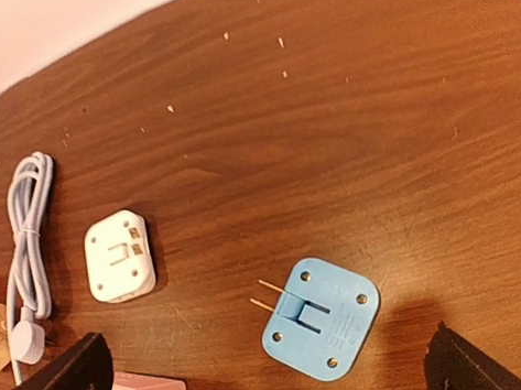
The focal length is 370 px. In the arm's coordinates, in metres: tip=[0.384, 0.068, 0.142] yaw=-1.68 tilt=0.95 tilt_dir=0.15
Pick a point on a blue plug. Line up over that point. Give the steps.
Blue plug: pixel (325, 311)
Spot straight below the gripper: (339, 348)
Gap right in the picture ≈ -0.007 m
Gap up in the picture ≈ 0.022 m
Picture right, in the arm's axes = (cos(yaw), sin(yaw)) = (cos(-1.68), sin(-1.68)) = (-0.109, -0.994)
Picture up, in the arm's axes = (-sin(yaw), cos(yaw)) = (0.994, -0.109)
Move = gap right × picture right + gap up × picture up = -0.007 × (-0.109, -0.994) + 0.022 × (0.994, -0.109) = (0.023, 0.005) m
Goal = tip + move = (0.384, 0.068) + (0.023, 0.005) = (0.407, 0.073) m
Distance to move = √(0.023² + 0.005²) = 0.024 m
Lined up to begin with (within 0.02 m)? 0.024 ≥ 0.02, so no
